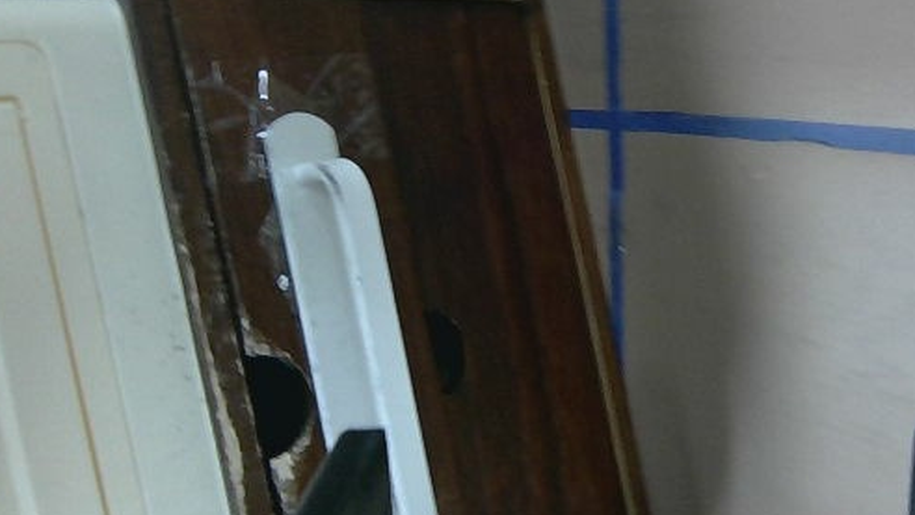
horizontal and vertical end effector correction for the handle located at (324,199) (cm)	12 left; 1 up
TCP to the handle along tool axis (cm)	18
